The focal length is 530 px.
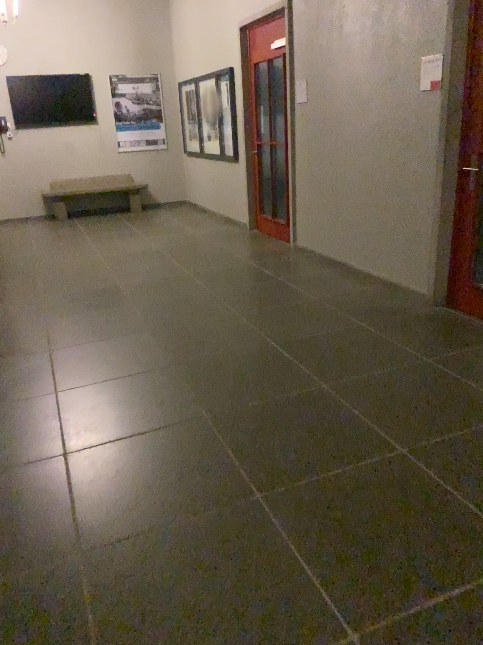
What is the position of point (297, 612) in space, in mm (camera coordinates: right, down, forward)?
(170, 891, 1608)

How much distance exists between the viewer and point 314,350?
11.0ft

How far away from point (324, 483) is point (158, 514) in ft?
2.19

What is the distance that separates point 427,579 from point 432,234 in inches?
107

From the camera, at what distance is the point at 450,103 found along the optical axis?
3539 mm

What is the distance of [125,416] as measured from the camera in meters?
2.77

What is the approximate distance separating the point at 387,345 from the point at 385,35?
237cm

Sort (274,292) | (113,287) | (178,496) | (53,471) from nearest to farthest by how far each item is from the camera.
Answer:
(178,496) < (53,471) < (274,292) < (113,287)

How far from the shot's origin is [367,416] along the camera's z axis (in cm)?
261

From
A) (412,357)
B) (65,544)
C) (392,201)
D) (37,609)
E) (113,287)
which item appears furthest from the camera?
(113,287)

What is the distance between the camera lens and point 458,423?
2.52 metres

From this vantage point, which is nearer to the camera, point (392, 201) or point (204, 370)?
point (204, 370)

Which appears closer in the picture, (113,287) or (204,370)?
(204,370)

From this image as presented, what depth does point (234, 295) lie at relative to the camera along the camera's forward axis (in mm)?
4555

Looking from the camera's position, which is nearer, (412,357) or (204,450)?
(204,450)

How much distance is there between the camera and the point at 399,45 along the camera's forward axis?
388cm

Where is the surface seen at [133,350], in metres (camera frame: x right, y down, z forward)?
(-0.71, 0.23, 3.57)

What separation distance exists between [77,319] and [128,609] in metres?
2.84

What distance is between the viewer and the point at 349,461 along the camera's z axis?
228 cm

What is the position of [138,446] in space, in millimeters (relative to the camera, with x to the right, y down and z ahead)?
(-477, 609, 2498)

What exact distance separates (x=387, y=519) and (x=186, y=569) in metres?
0.74

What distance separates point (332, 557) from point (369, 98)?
3.65m

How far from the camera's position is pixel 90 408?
286cm
